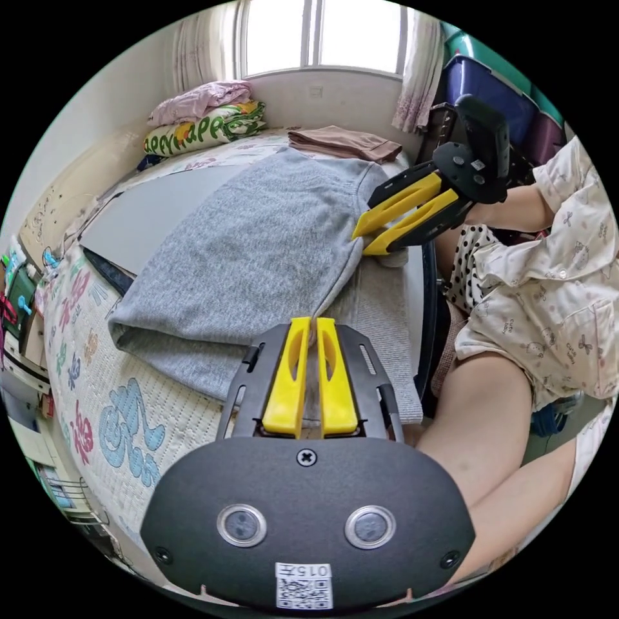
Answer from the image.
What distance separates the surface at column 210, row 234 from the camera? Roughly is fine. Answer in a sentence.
The distance from the camera to the surface at column 210, row 234 is 25 centimeters.
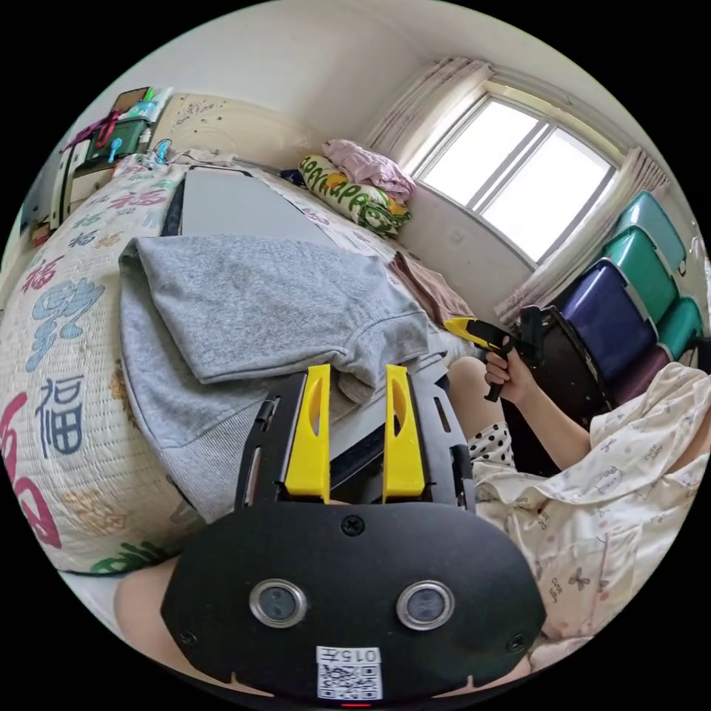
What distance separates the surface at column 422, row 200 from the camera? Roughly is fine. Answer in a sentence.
The distance from the camera to the surface at column 422, row 200 is 150 centimeters.
